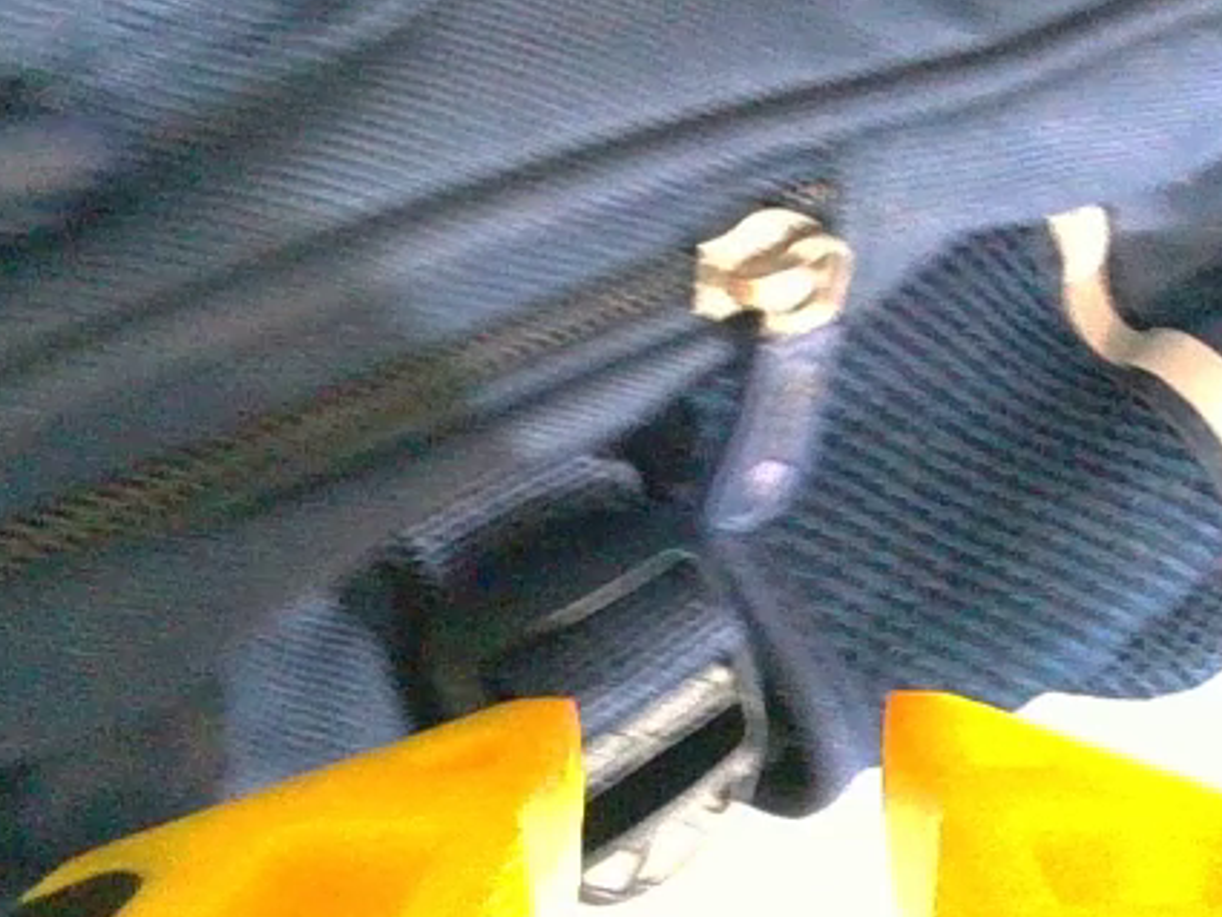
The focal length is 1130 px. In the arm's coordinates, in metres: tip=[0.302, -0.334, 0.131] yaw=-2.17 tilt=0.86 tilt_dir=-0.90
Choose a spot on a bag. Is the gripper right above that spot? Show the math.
Bag: pixel (303, 87)
Going straight down, the gripper lands at: (636, 760)
Error right in the image ≈ -0.039 m
Error up in the image ≈ 0.046 m
Image right, in the arm's axes = (cos(yaw), sin(yaw)) = (cos(-2.17), sin(-2.17)) = (-0.564, -0.826)
Image up, in the arm's axes = (-sin(yaw), cos(yaw)) = (0.826, -0.564)
Move = error right · image right + error up · image up = -0.039 · (-0.564, -0.826) + 0.046 · (0.826, -0.564) = (0.060, 0.006) m
Goal = tip + move = (0.302, -0.334) + (0.060, 0.006) = (0.362, -0.328) m
Length of the move = √(0.060² + 0.006²) = 0.060 m
Lined up (within 0.02 m)? 0.060 ≥ 0.02, so no
